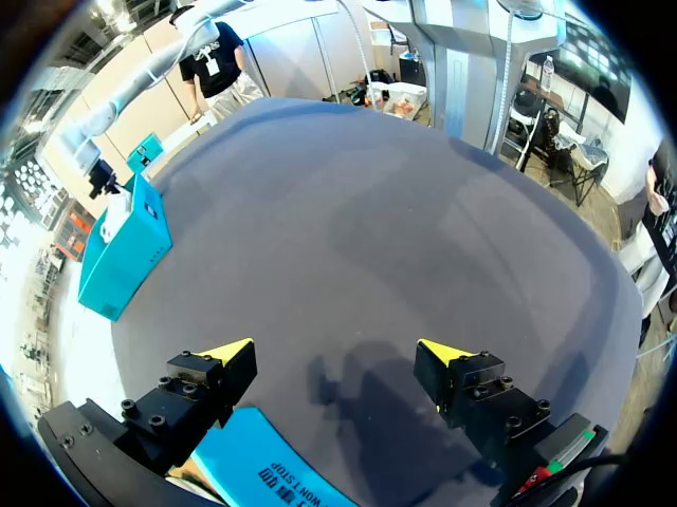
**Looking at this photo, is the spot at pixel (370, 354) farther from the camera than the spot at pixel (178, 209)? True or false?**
False

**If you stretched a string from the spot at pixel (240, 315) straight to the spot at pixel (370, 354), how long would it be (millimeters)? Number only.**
195

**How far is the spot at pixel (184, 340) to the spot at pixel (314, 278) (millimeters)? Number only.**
256

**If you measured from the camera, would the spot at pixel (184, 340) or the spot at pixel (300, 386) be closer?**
spot at pixel (300, 386)

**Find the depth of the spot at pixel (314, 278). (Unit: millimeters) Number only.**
313

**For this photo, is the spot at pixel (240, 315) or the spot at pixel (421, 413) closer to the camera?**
spot at pixel (421, 413)

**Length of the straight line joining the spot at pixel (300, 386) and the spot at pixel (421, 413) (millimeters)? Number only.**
149

